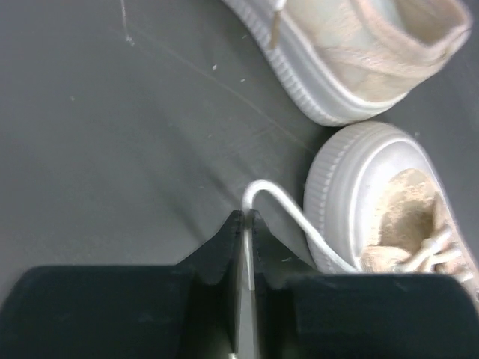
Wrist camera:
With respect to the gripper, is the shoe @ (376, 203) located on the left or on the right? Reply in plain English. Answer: From the hand's current position, the shoe @ (376, 203) is to the right.
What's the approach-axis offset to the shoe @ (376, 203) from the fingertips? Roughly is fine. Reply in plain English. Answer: Depth-wise, along the approach, the shoe @ (376, 203) lies in front of the fingers by 0.02 m.
